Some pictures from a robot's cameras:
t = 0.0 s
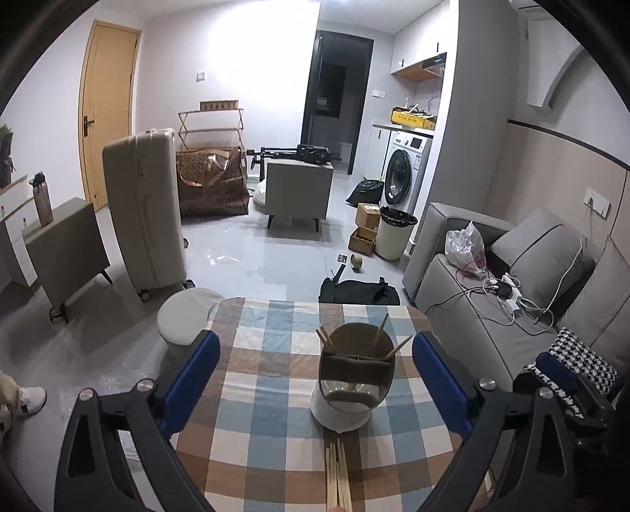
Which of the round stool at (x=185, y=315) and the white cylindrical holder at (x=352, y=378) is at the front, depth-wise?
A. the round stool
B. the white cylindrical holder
B

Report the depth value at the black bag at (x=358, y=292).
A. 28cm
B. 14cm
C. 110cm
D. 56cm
C

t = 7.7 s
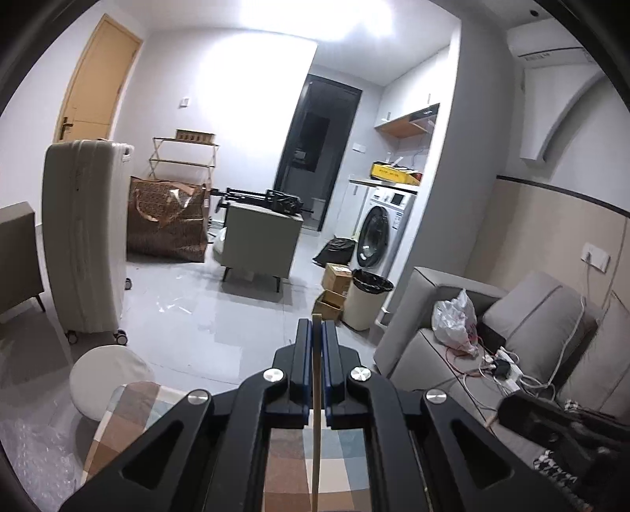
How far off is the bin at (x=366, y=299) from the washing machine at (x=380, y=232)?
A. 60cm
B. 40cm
A

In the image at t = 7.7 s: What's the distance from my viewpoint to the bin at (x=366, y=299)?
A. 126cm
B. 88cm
A

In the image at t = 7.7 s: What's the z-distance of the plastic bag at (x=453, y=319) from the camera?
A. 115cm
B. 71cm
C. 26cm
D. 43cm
B

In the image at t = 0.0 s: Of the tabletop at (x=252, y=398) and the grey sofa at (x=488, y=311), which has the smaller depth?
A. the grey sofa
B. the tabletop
B

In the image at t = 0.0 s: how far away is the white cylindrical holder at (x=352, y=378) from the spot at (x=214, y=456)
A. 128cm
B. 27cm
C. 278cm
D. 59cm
B

